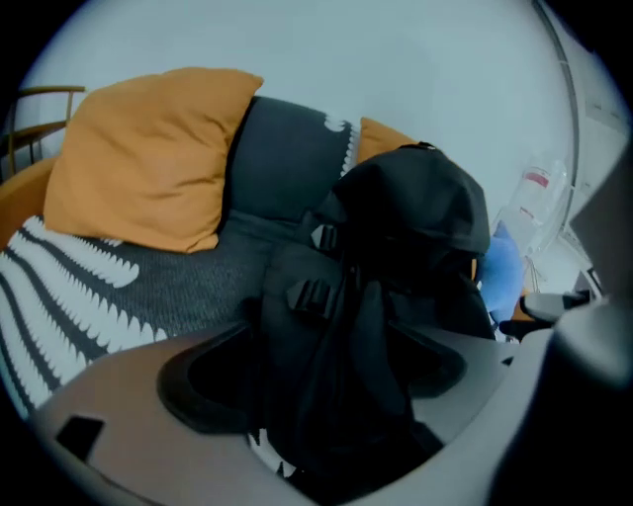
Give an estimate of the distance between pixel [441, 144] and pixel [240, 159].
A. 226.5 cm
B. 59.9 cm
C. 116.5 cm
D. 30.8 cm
B.
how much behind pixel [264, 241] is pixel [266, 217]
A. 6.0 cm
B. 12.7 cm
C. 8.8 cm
A.
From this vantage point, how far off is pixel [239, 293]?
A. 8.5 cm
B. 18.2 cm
B.
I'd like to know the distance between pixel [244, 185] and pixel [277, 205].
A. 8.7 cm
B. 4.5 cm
A.
